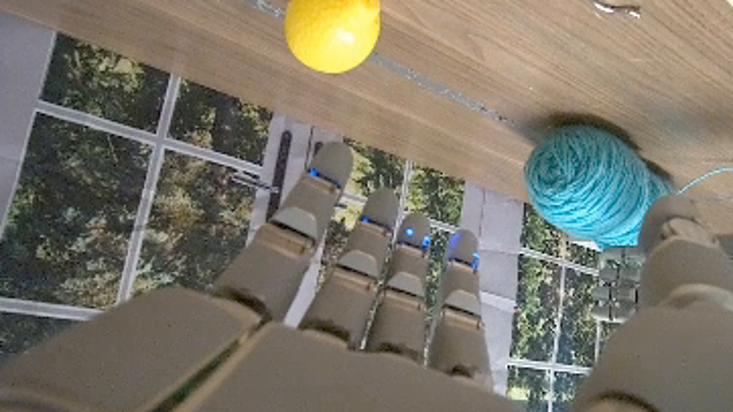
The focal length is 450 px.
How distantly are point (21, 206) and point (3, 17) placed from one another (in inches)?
7.29

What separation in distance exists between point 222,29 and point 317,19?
0.610ft

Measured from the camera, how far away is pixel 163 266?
1.989 feet

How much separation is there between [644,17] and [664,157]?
0.263m

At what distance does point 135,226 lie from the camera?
0.601 metres

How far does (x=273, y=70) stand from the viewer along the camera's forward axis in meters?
0.539

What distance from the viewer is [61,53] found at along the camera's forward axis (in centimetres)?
59.9

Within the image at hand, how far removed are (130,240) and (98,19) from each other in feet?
0.725

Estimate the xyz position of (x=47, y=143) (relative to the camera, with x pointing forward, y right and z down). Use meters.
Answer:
(0.584, -0.340, -0.060)

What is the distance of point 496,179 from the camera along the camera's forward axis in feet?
2.436

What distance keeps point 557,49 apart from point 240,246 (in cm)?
45.9

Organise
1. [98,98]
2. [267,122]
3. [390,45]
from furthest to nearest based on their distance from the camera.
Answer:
1. [267,122]
2. [98,98]
3. [390,45]

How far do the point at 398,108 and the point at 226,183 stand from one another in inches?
9.85

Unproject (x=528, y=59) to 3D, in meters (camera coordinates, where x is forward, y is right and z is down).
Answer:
(0.374, 0.139, -0.114)

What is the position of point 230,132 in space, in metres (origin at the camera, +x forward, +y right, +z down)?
(0.653, -0.171, -0.086)

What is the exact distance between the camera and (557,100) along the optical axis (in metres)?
0.427

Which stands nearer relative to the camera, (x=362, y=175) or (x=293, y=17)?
(x=293, y=17)

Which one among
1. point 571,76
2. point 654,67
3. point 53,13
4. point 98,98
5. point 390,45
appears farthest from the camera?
point 98,98

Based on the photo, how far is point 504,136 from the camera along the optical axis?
549mm

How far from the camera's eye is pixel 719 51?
0.292 meters

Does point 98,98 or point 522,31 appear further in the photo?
point 98,98

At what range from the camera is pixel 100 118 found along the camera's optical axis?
60.4 cm

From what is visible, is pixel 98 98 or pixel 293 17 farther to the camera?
pixel 98 98
